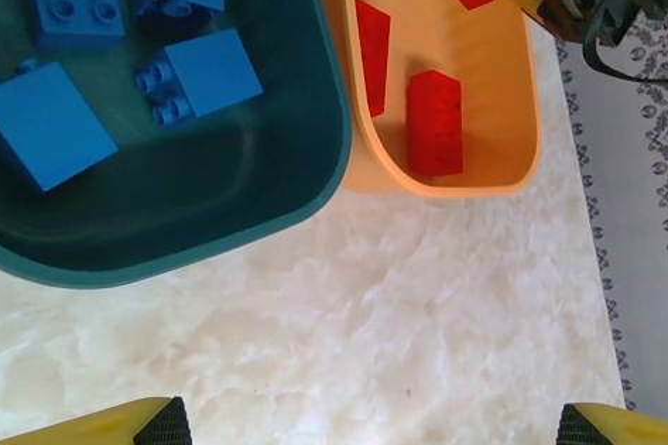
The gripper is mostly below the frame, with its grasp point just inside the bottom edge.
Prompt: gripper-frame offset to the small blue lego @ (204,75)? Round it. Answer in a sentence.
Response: Seen from the gripper's frame, the fingertips reach the small blue lego @ (204,75) by moving 7 centimeters left, 2 centimeters up and 18 centimeters forward.

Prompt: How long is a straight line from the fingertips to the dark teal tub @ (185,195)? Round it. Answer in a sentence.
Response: The gap between the jaw tips and the dark teal tub is about 20 centimeters.

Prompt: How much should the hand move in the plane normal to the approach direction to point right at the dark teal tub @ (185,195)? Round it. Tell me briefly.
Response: You'd move 9 centimeters left and 3 centimeters down.

